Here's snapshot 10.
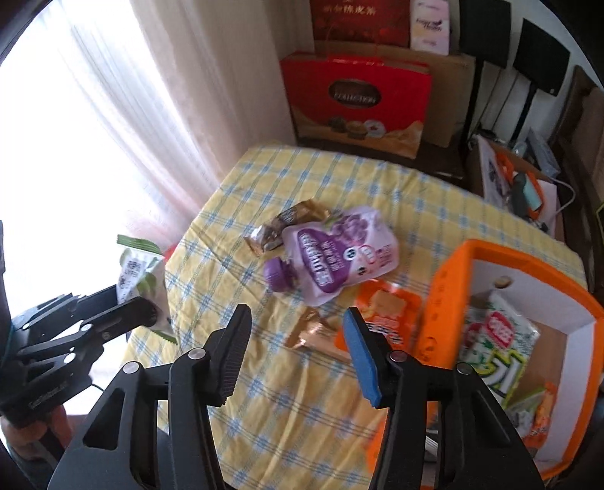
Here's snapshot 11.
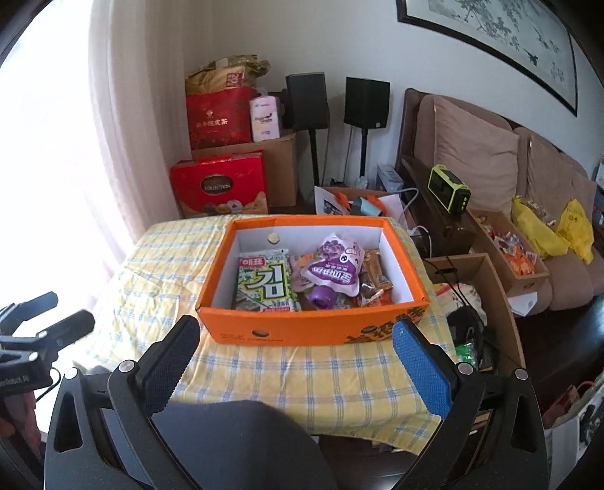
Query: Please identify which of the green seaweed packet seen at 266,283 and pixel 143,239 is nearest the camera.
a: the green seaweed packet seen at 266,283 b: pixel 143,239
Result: a: the green seaweed packet seen at 266,283
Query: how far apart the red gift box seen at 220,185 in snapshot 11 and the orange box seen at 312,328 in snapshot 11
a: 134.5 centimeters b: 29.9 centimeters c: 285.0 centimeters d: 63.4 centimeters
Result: d: 63.4 centimeters
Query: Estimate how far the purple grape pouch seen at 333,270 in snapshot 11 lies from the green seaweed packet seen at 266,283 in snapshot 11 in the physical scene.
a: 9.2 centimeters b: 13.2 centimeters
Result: a: 9.2 centimeters
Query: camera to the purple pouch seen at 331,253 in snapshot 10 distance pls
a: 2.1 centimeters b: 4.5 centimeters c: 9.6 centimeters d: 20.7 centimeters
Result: d: 20.7 centimeters
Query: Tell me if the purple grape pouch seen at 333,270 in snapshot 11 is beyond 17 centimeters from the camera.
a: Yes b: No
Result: a: Yes
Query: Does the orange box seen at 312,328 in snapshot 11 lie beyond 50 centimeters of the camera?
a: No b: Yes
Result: a: No
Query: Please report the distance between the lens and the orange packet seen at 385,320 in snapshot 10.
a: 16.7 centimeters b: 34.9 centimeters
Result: a: 16.7 centimeters
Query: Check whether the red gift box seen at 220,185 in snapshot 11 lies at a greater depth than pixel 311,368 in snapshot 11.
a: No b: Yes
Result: b: Yes
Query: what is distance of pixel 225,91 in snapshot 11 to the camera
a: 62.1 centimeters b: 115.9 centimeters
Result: a: 62.1 centimeters
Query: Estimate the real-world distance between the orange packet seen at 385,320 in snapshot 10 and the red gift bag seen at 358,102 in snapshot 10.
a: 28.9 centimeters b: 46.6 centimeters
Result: b: 46.6 centimeters
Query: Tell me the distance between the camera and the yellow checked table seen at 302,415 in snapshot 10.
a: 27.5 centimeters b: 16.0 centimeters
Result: b: 16.0 centimeters
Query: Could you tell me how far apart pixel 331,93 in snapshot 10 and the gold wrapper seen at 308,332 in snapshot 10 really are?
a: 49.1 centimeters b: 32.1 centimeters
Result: a: 49.1 centimeters
